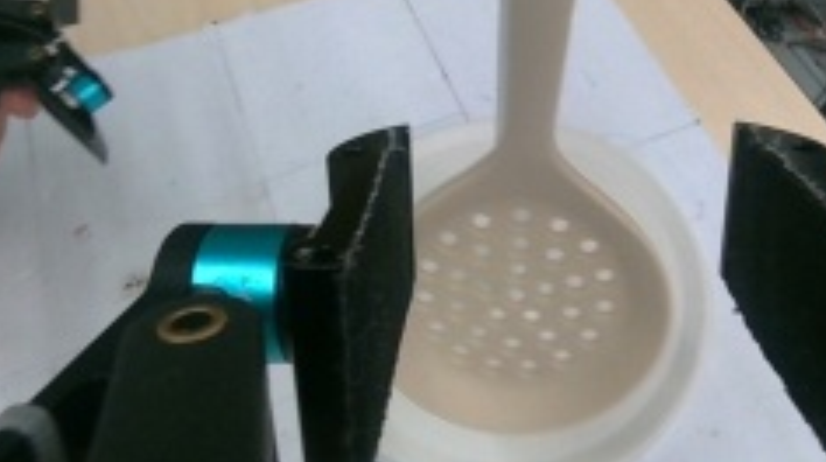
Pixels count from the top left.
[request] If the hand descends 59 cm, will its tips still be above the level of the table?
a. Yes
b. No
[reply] b
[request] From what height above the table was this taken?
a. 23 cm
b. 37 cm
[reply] b
